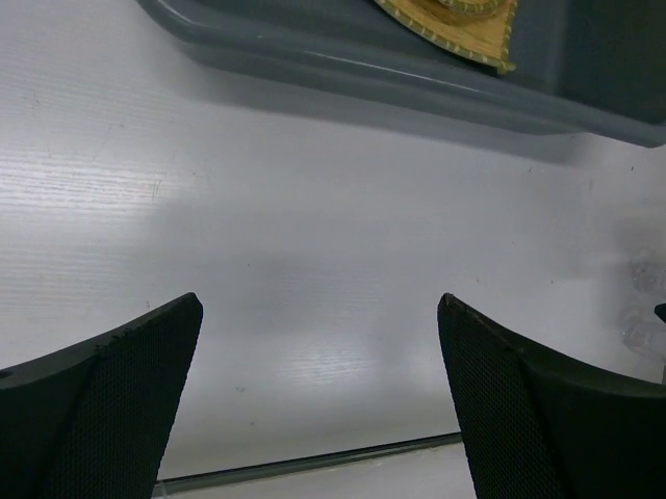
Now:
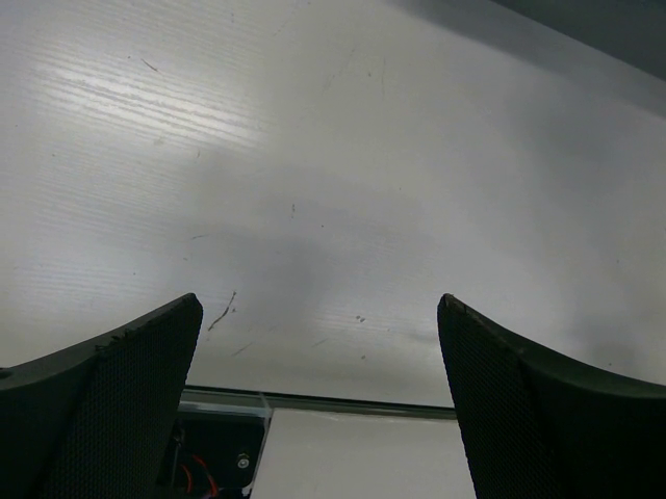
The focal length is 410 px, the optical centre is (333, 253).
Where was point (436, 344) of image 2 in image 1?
[322, 395]
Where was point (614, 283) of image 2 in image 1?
[480, 300]
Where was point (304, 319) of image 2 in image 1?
[183, 403]
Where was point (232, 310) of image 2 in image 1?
hidden
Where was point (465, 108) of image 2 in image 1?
[293, 183]
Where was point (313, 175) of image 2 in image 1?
[160, 272]
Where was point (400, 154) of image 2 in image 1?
[240, 235]
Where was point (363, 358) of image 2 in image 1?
[252, 424]
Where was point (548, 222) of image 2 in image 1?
[401, 262]
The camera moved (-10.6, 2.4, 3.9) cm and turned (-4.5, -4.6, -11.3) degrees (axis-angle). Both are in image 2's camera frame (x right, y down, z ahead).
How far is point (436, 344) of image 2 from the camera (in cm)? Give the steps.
Match in image 1: (322, 395)
Lens distortion: small
With the camera's turn undone = (322, 395) rotated by (4.5, 4.6, 11.3) degrees = (331, 358)
Disparity in x = 331 - 436 = -105 px
Pixels from centre = 331 - 333 = -2 px
Depth = (focal length * move right - pixels from centre * move ahead) / disparity = (410 * (-10.6) - (-2) * 3.9) / (-105) = (-4346 - (-7.8)) / (-105) = -4338.2 / (-105) = 41.3 cm
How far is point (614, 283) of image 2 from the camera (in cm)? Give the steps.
Match in image 1: (480, 300)
Lens distortion: small
With the camera's turn undone = (480, 300) rotated by (4.5, 4.6, 11.3) degrees = (507, 301)
Disparity in x = 507 - 614 = -107 px
Pixels from centre = 507 - 333 = 174 px
Depth = (focal length * move right - pixels from centre * move ahead) / disparity = (410 * (-10.6) - 174 * 3.9) / (-107) = (-4346 - 678.6) / (-107) = -5024.6 / (-107) = 47.0 cm
